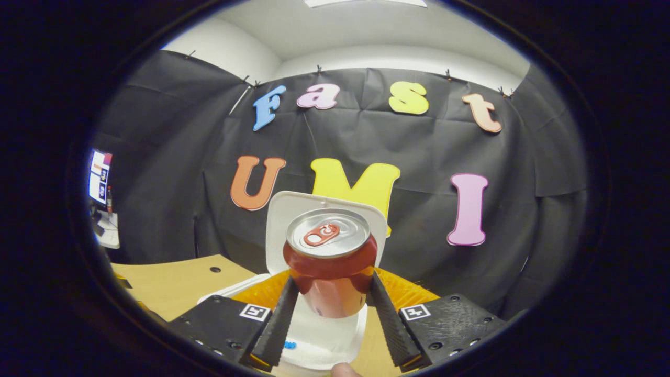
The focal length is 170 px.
Which is nearer in depth, the spot at <213, 284> or the spot at <332, 285>?
spot at <332, 285>

Say the depth of the red pop can near <329, 267>. Measure in cm.
8.6

camera distance: the spot at <401, 225> less than the spot at <260, 154>? Reply YES or NO.
YES.

